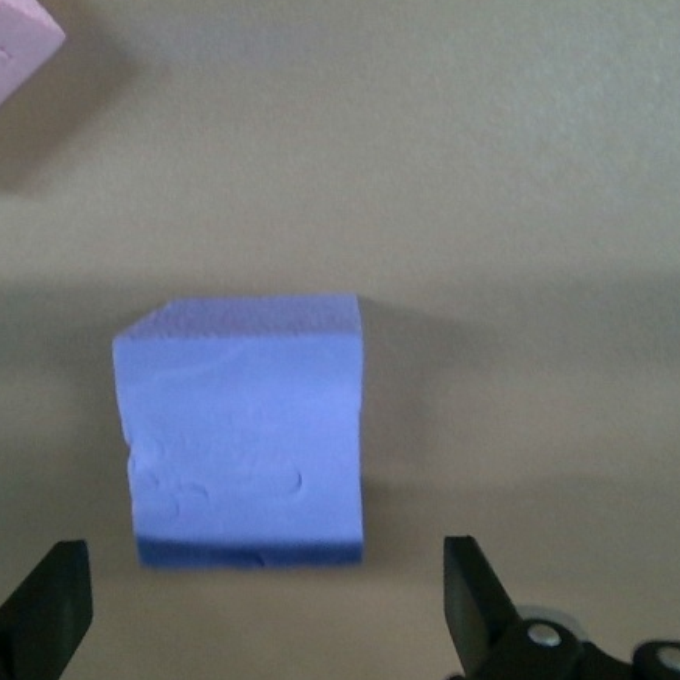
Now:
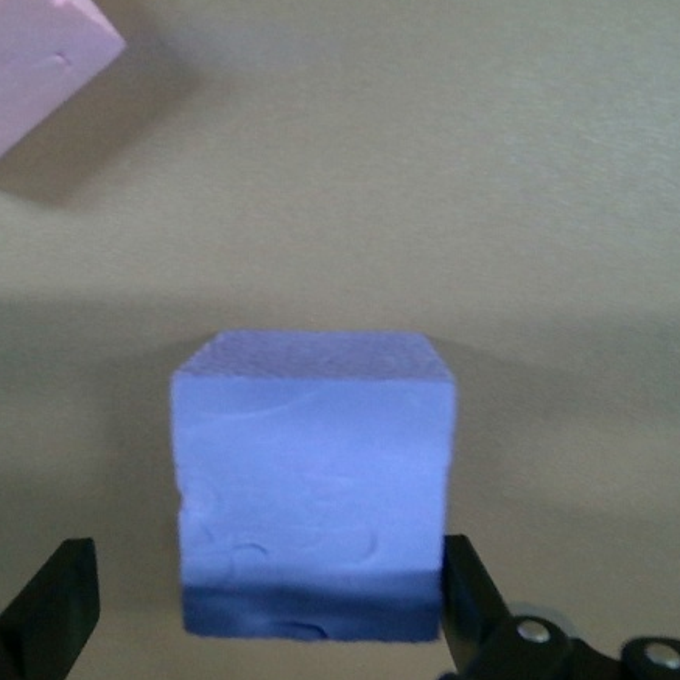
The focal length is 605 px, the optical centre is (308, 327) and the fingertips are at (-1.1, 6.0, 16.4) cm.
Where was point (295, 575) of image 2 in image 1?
[232, 512]
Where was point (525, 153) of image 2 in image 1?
[444, 122]
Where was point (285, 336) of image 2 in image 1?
[228, 302]
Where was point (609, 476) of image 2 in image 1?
[533, 419]
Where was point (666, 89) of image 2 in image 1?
[571, 57]
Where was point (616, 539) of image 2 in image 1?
[543, 475]
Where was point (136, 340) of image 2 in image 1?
[95, 311]
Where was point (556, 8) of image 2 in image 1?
out of view
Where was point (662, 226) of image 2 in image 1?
[572, 185]
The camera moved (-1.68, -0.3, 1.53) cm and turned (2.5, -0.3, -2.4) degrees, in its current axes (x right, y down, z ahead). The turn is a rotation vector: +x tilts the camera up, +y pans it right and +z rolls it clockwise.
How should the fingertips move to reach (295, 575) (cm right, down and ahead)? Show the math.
In image 1: (232, 512)
Lens distortion: small
Corrected for the turn = (232, 512) rotated by (-2.5, 0.3, 2.4) degrees = (226, 538)
Shift in x = 226 - 295 = -69 px
Pixels from centre = 226 - 308 = -82 px
Depth = (focal length * move right - pixels from centre * move ahead) / shift = (605 * (-1.68) - (-82) * 1.53) / (-69) = (-1016.4 - (-125.46)) / (-69) = -890.94 / (-69) = 12.9 cm
Right of the camera = (x - centre x) * depth / focal length = (295 - 308) * 12.9 / 605 = -0.3 cm
Down from the camera = (y - centre y) * depth / focal length = (575 - 327) * 12.9 / 605 = 5.3 cm
Offset = (right, down, depth) - fingertips = (-0.3, 5.3, 12.9) - (-1.1, 6.0, 16.4) = (0.8, -0.7, -3.5) cm
Between the fingers? maybe
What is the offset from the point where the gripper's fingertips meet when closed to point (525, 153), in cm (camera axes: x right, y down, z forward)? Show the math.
In image 1: (444, 122)
Lens distortion: small
Corrected for the turn = (444, 122) rotated by (-2.5, 0.3, 2.4) degrees = (453, 157)
Shift in x = 453 - 525 = -72 px
Pixels from centre = 453 - 308 = 145 px
Depth = (focal length * move right - pixels from centre * move ahead) / shift = (605 * (-1.68) - 145 * 1.53) / (-72) = (-1016.4 - 221.85) / (-72) = -1238.25 / (-72) = 17.2 cm
Right of the camera = (x - centre x) * depth / focal length = (525 - 308) * 17.2 / 605 = 6.2 cm
Down from the camera = (y - centre y) * depth / focal length = (153 - 327) * 17.2 / 605 = -4.9 cm
Offset = (right, down, depth) - fingertips = (6.2, -4.9, 17.2) - (-1.1, 6.0, 16.4) = (7.3, -10.9, 0.8) cm
Between the fingers? no
